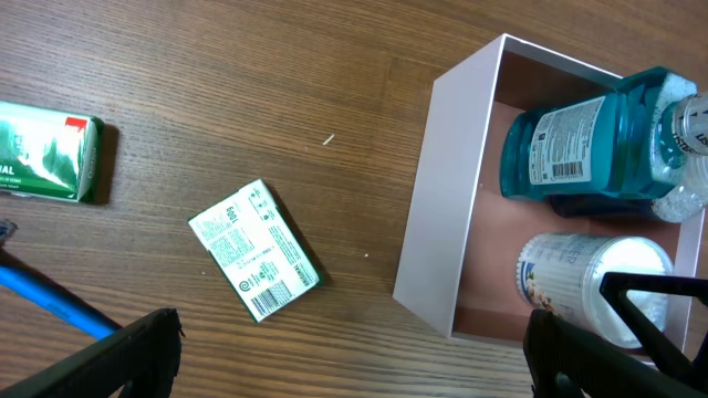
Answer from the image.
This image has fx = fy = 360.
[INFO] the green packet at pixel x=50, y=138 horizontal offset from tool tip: left: 18.6 centimetres
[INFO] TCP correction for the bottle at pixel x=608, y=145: right: 15.7 centimetres / up: 0.6 centimetres
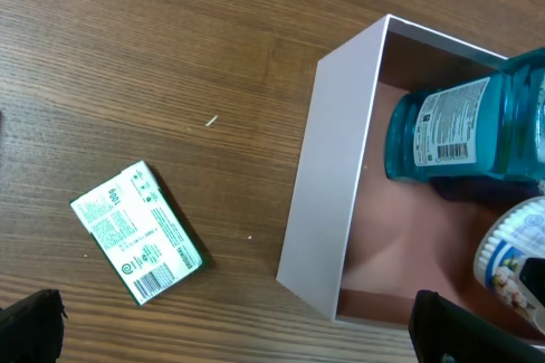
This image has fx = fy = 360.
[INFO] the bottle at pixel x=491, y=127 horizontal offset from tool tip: right: 15.7 centimetres
